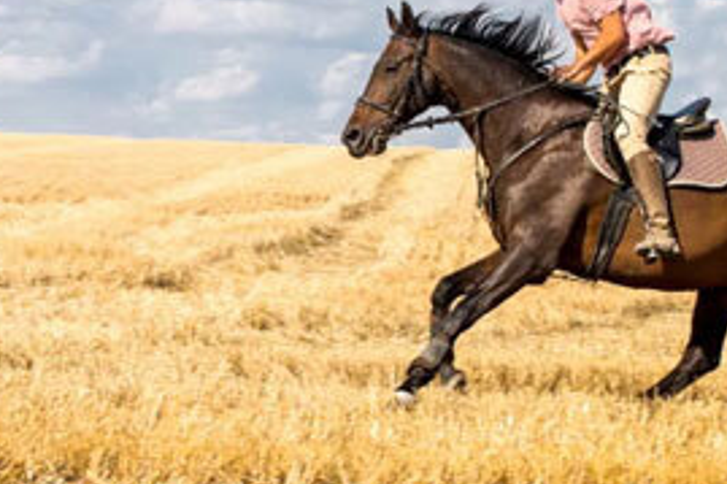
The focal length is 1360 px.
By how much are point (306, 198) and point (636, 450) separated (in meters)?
26.1

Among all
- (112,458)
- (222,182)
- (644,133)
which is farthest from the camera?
(222,182)

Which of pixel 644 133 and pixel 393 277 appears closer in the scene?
pixel 644 133

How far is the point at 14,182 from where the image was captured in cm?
3480

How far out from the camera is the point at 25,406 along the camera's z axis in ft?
25.1

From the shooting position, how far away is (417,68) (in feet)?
32.7

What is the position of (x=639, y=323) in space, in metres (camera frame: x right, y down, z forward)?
(3.69, 1.09, 18.52)

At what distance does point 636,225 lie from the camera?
9.73m

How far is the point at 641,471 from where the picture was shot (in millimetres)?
6827

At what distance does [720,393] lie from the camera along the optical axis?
1181 cm

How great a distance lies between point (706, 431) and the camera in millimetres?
8952

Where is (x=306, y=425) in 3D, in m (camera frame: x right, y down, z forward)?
(-0.33, 1.06, 7.85)

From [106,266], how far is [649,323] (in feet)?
24.2

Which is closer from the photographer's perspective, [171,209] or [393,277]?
[393,277]

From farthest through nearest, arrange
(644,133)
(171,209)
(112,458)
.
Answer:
(171,209), (644,133), (112,458)

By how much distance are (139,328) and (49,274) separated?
405 centimetres

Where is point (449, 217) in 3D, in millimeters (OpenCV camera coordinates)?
(1872, -532, 29765)

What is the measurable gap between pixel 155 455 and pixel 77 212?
21023 millimetres

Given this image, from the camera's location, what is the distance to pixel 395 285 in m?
18.4

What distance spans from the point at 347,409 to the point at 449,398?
1024 millimetres

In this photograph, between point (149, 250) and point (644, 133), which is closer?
point (644, 133)

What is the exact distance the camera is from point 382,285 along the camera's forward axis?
18.2 metres

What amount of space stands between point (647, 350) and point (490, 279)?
22.6ft
